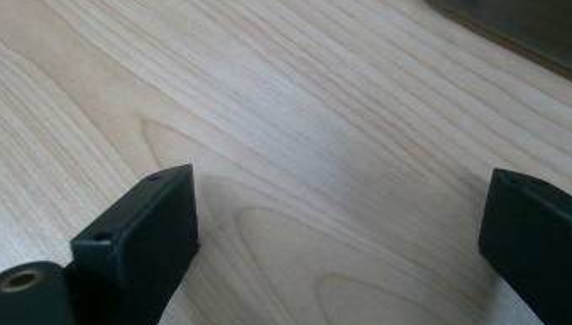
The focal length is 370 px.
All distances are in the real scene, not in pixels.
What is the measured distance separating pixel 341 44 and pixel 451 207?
0.233ft

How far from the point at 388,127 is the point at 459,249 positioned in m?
0.043

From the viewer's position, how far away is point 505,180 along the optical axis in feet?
0.260

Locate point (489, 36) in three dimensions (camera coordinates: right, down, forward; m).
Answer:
(0.078, -0.048, 0.137)

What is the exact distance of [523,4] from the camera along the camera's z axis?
0.465 ft

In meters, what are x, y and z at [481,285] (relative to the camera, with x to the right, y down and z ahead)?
(0.051, 0.032, 0.093)

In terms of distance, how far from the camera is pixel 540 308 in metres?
0.069

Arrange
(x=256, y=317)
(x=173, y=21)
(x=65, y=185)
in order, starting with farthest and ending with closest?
(x=173, y=21) > (x=65, y=185) > (x=256, y=317)

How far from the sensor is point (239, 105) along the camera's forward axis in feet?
0.410

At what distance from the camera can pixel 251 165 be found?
4.47 inches

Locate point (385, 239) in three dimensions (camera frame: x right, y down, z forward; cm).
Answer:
(2.8, 2.1, 10.0)

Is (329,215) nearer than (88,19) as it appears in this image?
Yes

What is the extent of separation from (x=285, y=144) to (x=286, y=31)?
51 millimetres

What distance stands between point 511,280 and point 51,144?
0.135 metres

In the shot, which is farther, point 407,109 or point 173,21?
point 173,21

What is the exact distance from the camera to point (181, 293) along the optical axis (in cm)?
9.6

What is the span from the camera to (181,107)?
0.412 ft

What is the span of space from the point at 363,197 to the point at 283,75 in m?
0.053

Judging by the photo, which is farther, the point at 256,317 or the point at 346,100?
the point at 346,100

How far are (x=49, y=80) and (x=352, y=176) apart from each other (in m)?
0.111

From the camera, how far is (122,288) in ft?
0.201

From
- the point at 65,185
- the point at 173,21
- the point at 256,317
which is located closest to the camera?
the point at 256,317

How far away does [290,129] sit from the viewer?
119 millimetres
